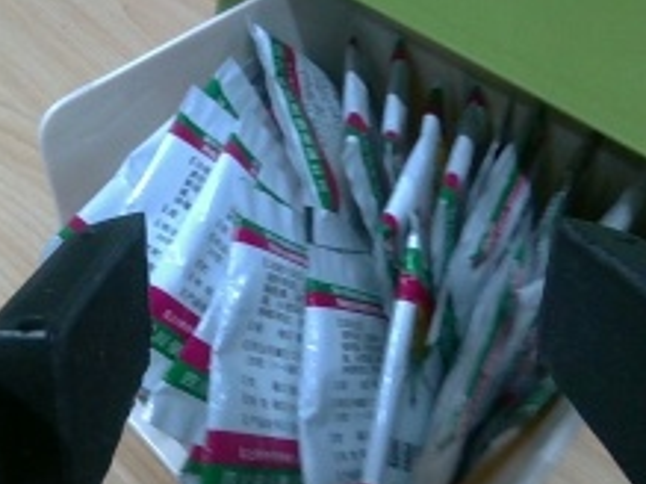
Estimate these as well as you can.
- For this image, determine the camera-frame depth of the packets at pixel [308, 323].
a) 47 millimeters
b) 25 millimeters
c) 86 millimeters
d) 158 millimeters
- d
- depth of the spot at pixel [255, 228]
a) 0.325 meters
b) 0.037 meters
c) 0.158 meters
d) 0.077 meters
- c
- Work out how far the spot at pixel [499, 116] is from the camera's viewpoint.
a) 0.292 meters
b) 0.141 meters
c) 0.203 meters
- c
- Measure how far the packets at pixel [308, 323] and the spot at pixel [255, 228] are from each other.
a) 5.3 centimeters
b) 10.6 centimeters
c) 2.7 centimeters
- c
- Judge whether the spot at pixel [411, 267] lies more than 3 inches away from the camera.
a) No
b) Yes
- b
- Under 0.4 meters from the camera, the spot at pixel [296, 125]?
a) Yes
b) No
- a
